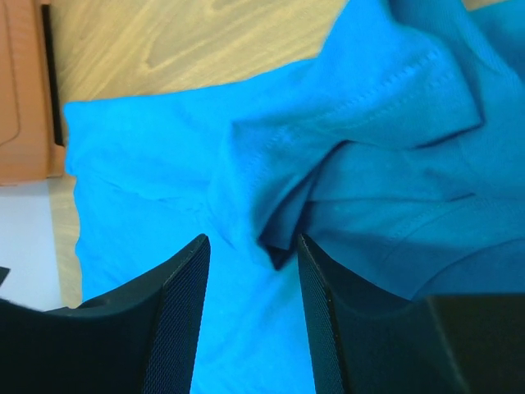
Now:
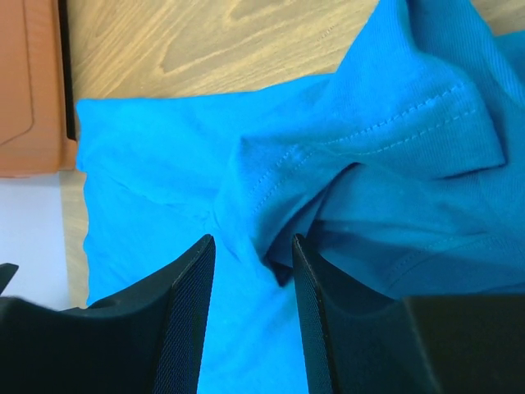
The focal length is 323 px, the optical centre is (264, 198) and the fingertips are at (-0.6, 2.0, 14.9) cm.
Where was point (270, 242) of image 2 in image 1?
[263, 224]
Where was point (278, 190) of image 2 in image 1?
[270, 171]
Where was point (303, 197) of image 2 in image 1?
[294, 176]
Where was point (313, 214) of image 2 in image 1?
[305, 195]
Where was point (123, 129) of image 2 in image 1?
[112, 129]
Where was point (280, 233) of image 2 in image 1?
[274, 214]
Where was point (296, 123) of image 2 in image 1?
[285, 104]
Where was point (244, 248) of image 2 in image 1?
[238, 234]
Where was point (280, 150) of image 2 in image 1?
[270, 132]
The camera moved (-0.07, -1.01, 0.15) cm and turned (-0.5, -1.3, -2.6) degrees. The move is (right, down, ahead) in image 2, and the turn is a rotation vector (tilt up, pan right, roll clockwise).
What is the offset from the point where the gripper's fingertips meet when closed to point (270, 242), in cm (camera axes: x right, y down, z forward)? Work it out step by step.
In image 1: (263, 224)
Lens distortion: small
Without the rotation = (263, 224) rotated by (0.5, 1.3, 2.6) degrees = (269, 221)
Shift in y = 221 - 242 = -21 px
Pixels from centre = 221 - 198 = 23 px
Depth = (focal length * move down - pixels from centre * move ahead) / shift = (323 * (-1.01) - 23 * 0.15) / (-21) = (-326.23 - 3.45) / (-21) = -329.68 / (-21) = 15.7 cm
Right of the camera = (x - centre x) * depth / focal length = (270 - 264) * 15.7 / 323 = 0.3 cm
Down from the camera = (y - centre y) * depth / focal length = (242 - 198) * 15.7 / 323 = 2.1 cm
From the fingertips = (right, down, depth) - fingertips = (0.3, 2.1, 15.7) - (-0.6, 2.0, 14.9) = (0.9, 0.1, 0.8) cm
Between the fingers? yes
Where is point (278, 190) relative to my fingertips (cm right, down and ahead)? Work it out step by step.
In image 1: (270, 171)
Lens distortion: small
Without the rotation = (270, 171) rotated by (0.5, 1.3, 2.6) degrees = (279, 169)
Shift in y = 169 - 190 = -21 px
Pixels from centre = 169 - 198 = -29 px
Depth = (focal length * move down - pixels from centre * move ahead) / shift = (323 * (-1.01) - (-29) * 0.15) / (-21) = (-326.23 - (-4.35)) / (-21) = -321.88 / (-21) = 15.3 cm
Right of the camera = (x - centre x) * depth / focal length = (278 - 264) * 15.3 / 323 = 0.7 cm
Down from the camera = (y - centre y) * depth / focal length = (190 - 198) * 15.3 / 323 = -0.4 cm
From the fingertips = (right, down, depth) - fingertips = (0.7, -0.4, 15.3) - (-0.6, 2.0, 14.9) = (1.3, -2.4, 0.4) cm
Between the fingers? no
